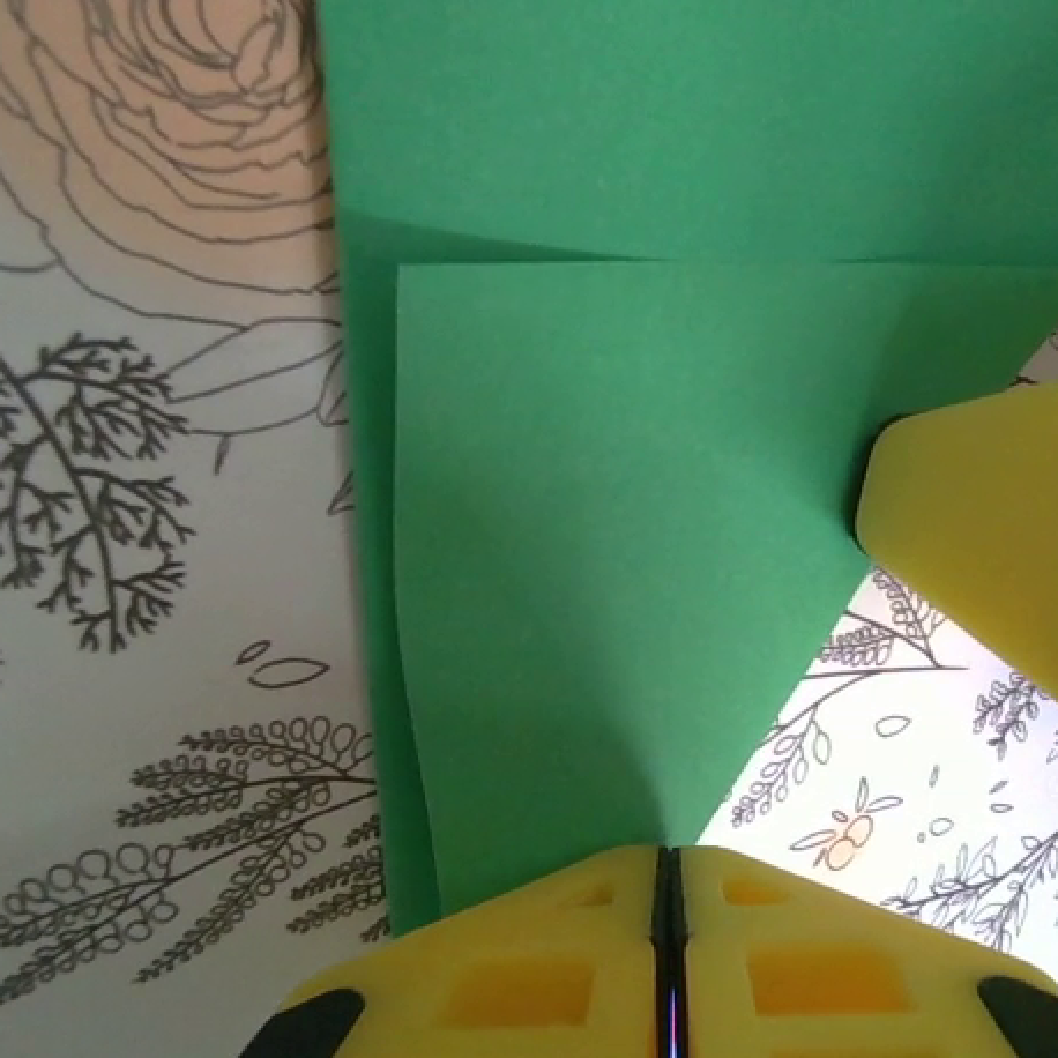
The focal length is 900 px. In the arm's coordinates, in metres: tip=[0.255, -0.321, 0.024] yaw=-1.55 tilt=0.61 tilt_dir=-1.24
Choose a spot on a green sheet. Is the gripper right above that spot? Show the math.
Green sheet: pixel (668, 463)
Where the gripper would land: (632, 851)
Offset right in the image ≈ 0.005 m
Offset up in the image ≈ 0.043 m
Image right, in the arm's axes = (cos(yaw), sin(yaw)) = (cos(-1.55), sin(-1.55)) = (0.021, -1.000)
Image up, in the arm's axes = (-sin(yaw), cos(yaw)) = (1.000, 0.021)
Move = offset right × image right + offset up × image up = 0.005 × (0.021, -1.000) + 0.043 × (1.000, 0.021) = (0.043, -0.004) m
Target = tip + move = (0.255, -0.321) + (0.043, -0.004) = (0.298, -0.325) m
Length of the move = √(0.043² + (-0.004)²) = 0.043 m
Lined up (within 0.02 m)? 0.043 ≥ 0.02, so no
